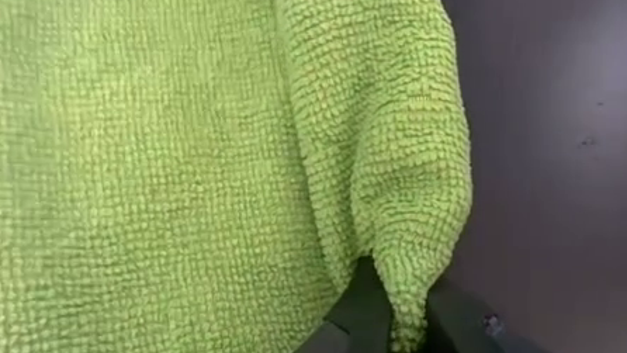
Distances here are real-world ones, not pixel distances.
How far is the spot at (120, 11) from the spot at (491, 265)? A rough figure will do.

12 centimeters

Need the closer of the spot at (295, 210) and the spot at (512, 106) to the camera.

the spot at (295, 210)

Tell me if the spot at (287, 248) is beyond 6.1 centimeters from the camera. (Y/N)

Y

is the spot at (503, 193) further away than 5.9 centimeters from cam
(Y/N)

Y

